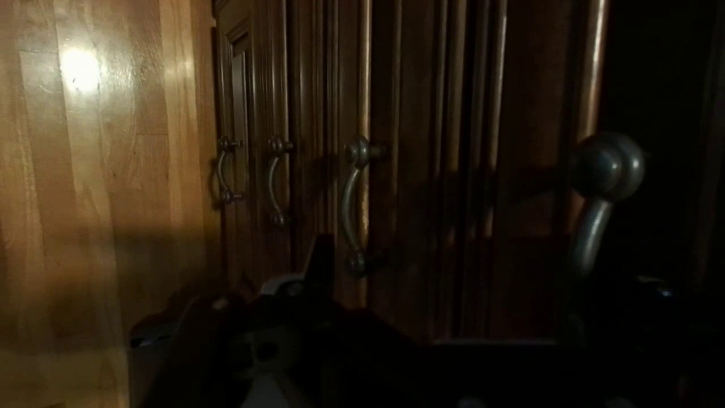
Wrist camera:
Prompt: Compare the depth of the curved metal handle at pixel 608,170 and the point at 267,139. Which is farther?
Response: the point at 267,139

Prompt: Taking depth into account, what's the distance between the curved metal handle at pixel 608,170 and the point at 555,161?
Response: ~3.7 centimeters

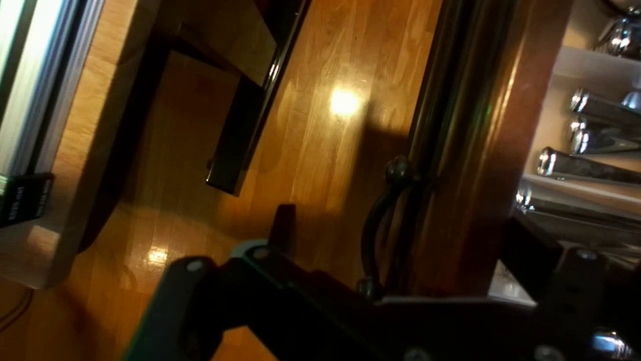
Prompt: Compare the depth of the wooden floor at pixel 321,165 and the point at 508,122. Which is farther?
Response: the wooden floor at pixel 321,165

Prompt: Taking depth into account, what's the distance between the wooden floor at pixel 321,165 and the point at 248,205?
Response: ~23.2 centimeters

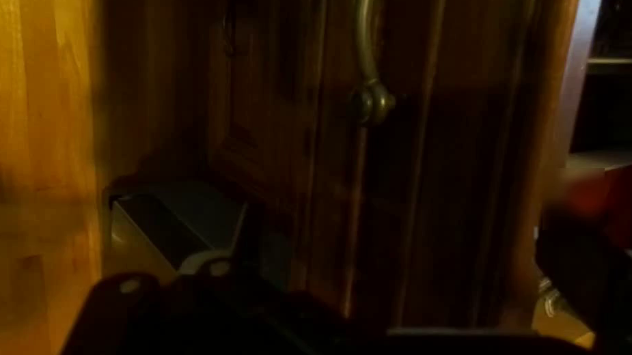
Prompt: Compare the depth of the point at 473,52 and the curved metal handle at pixel 368,22. Which is farther?
Response: the curved metal handle at pixel 368,22

Prompt: Taking depth into account, what's the distance between the point at 480,252 and the curved metal handle at pixel 368,22?
Response: ~25.9 centimeters

